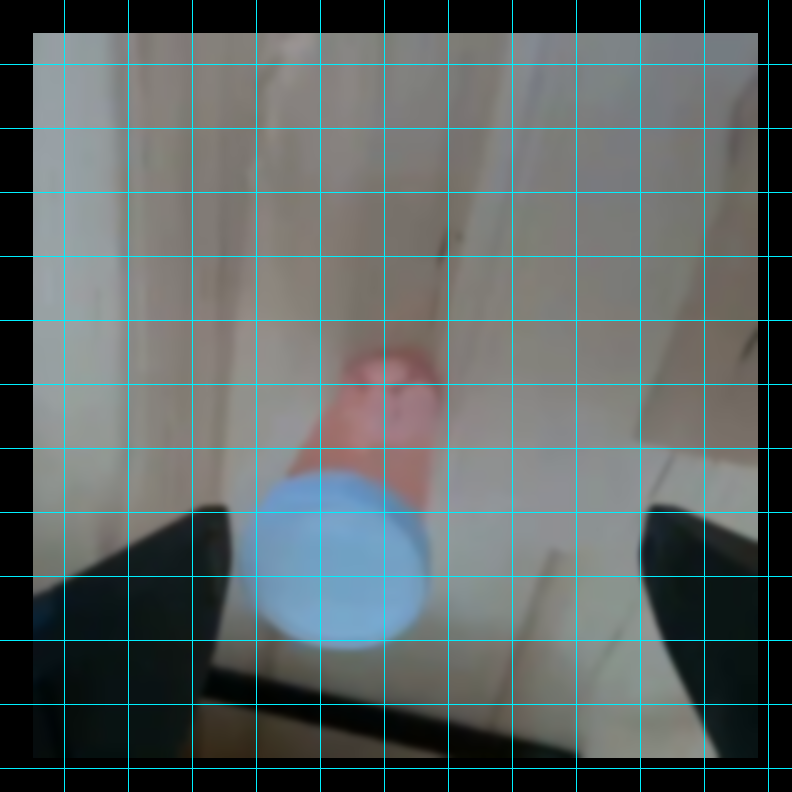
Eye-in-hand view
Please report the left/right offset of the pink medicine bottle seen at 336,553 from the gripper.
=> The sideways correction needed to align the end effector with the pink medicine bottle seen at 336,553 is 0.014 metres to the left.
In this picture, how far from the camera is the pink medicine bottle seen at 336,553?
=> Looking through the camera, the pink medicine bottle seen at 336,553 is about 0.094 metres away.
